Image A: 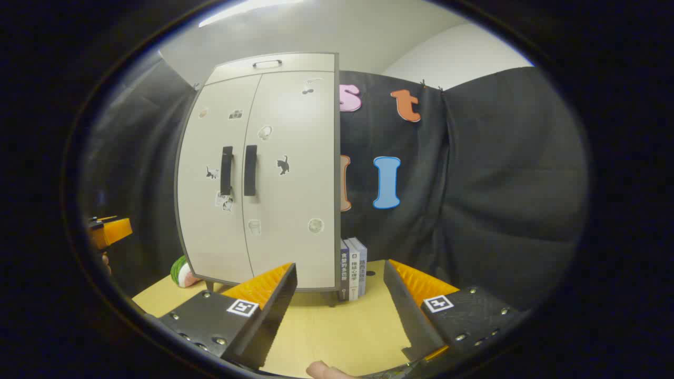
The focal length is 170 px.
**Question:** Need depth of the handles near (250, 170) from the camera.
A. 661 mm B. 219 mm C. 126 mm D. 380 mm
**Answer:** D

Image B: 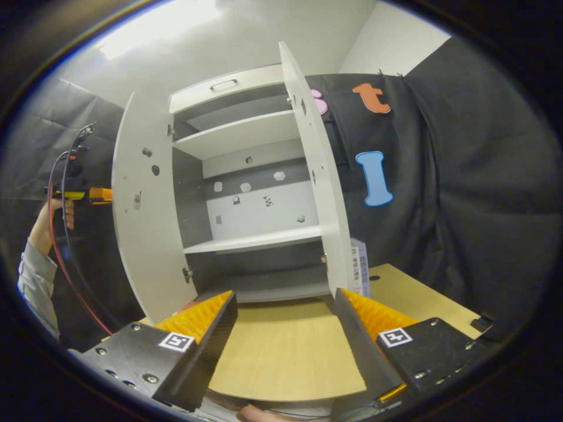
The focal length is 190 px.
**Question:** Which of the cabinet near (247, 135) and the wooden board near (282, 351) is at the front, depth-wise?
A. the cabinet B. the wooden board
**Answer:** B

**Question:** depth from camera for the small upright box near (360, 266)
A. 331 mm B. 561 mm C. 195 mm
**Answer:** B

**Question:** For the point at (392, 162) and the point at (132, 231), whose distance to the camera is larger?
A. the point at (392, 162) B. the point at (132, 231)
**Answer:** A

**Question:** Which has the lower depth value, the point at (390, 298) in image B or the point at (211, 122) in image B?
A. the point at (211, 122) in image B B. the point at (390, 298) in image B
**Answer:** B

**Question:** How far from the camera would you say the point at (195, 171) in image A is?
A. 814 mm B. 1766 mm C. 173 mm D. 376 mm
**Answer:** D

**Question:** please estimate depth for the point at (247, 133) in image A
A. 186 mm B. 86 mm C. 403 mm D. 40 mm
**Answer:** C

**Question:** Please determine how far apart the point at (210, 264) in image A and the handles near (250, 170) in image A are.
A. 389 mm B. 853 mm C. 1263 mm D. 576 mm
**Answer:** A

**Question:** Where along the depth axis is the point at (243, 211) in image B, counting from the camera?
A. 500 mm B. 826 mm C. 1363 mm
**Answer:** B

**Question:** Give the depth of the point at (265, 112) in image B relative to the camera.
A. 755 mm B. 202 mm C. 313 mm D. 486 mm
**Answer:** A

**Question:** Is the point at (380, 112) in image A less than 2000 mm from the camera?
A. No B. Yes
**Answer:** B

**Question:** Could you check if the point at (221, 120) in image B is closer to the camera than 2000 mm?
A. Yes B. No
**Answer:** A

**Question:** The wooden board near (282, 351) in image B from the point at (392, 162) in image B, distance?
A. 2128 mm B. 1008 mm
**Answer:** B

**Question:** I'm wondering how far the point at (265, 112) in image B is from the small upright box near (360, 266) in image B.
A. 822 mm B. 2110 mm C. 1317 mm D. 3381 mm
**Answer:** A

